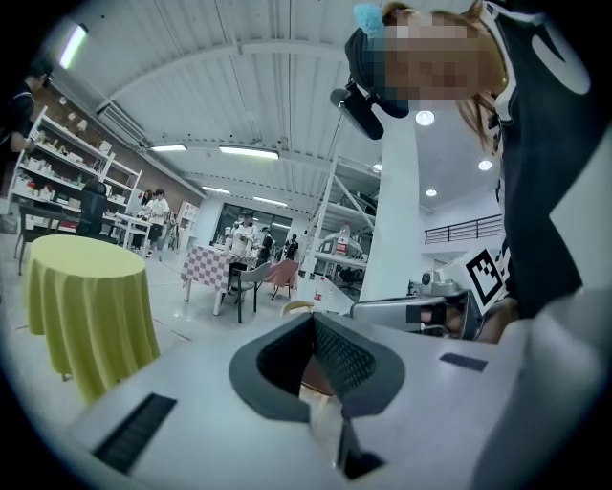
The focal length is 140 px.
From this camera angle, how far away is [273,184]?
423.3 cm

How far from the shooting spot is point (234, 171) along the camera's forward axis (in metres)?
3.795

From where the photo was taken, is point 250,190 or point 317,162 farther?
point 250,190

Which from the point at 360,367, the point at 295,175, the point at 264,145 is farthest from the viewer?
the point at 295,175

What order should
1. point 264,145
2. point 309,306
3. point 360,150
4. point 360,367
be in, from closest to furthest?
1. point 360,367
2. point 309,306
3. point 360,150
4. point 264,145

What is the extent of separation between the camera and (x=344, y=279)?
174.12 inches

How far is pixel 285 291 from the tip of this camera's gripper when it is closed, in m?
3.684

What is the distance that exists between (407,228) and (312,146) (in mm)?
2314

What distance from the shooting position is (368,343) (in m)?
0.066

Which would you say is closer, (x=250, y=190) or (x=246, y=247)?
(x=246, y=247)

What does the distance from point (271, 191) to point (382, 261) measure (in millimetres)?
4484

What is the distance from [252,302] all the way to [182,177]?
206.40 inches

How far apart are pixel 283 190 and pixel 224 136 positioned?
2.494m

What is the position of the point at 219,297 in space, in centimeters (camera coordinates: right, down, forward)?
(-106.5, 65.2, 149.6)

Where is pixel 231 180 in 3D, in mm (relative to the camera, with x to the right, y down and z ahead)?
(-2668, -2145, 4423)

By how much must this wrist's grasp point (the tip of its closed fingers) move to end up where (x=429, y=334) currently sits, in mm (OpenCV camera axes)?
(122, 46, 2)

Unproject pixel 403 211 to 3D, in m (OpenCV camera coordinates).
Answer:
(0.700, -0.227, 0.957)

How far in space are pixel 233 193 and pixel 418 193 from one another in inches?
212.81

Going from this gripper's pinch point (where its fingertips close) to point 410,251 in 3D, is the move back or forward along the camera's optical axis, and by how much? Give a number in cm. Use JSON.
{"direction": "forward", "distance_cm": 80.6}

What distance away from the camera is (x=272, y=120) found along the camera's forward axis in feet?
6.206

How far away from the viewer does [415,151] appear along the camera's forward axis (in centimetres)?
101.1

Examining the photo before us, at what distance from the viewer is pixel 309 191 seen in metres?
4.252

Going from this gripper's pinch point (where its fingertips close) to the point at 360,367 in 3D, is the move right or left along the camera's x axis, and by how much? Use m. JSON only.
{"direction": "right", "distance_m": 0.020}

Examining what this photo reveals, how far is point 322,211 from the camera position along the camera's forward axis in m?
1.131

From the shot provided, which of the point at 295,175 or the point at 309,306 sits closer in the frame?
the point at 309,306

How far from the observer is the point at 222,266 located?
4.987 ft

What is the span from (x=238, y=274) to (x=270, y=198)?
3.675 metres
